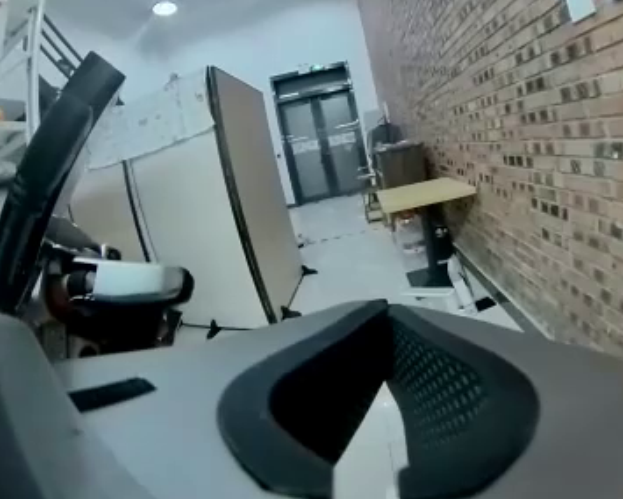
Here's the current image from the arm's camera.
### how far away is the spot at 509,97 from the camera in this shot
0.72 m

### What is the distance between the camera and the spot at 183,336?
2.09 m

### Could you estimate how far the spot at 325,39 is from the camera?
4.64 m

### What's the depth to the spot at 344,201?
5.50 m

### How far does the spot at 444,65 lie from the point of view of this shot?
1.23 m

### How far is the spot at 325,39 located from the spot at 509,97?
5.58 m

### Depth of the spot at 350,37 from the viewer?
4.50 m

### How far off is the spot at 420,122 from whoever took this picture?
2.17 m

